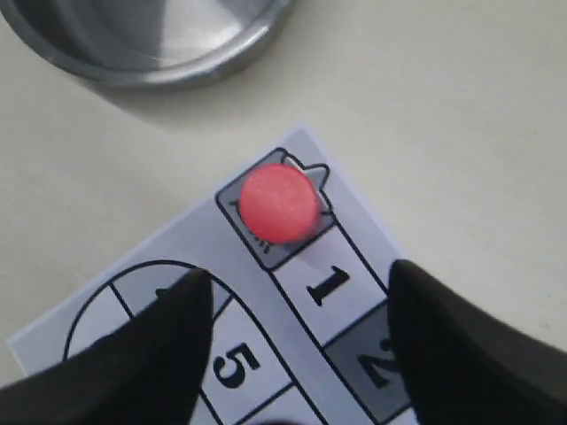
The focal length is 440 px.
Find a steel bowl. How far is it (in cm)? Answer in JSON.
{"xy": [122, 43], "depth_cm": 26.2}
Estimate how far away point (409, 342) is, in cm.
12.3
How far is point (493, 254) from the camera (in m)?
0.227
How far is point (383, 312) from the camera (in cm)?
23.1
